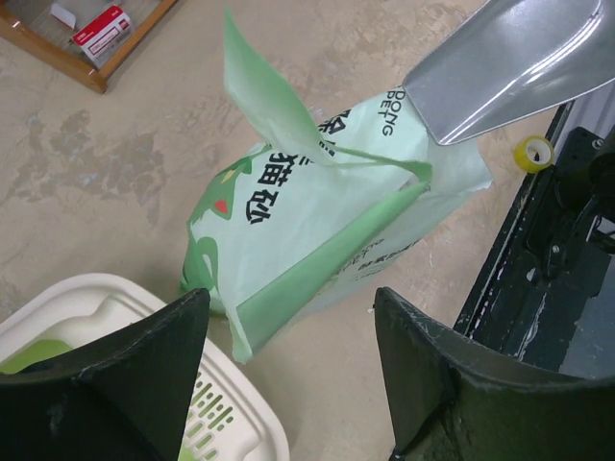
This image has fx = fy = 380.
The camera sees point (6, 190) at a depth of 42.3 centimetres.
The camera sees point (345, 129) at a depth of 25.4 centimetres.
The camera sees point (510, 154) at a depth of 50.5 centimetres.
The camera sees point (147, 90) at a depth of 46.7 centimetres.
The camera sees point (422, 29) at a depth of 53.3 centimetres.
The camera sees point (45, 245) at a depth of 41.5 centimetres.
